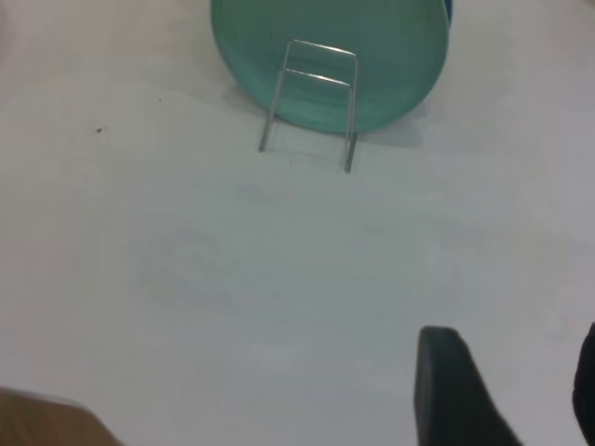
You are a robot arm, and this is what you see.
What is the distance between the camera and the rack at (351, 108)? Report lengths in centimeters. Estimated at 53 centimeters.
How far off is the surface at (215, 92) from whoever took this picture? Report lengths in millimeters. Roughly 573 millimeters from the viewpoint.
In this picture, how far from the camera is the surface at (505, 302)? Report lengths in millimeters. Depth: 474 millimeters.
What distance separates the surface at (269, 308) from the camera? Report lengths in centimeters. The surface at (269, 308) sits about 45 centimeters away.
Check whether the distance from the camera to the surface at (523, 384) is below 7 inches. No.
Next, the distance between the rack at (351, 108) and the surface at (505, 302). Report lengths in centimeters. They're about 22 centimeters apart.
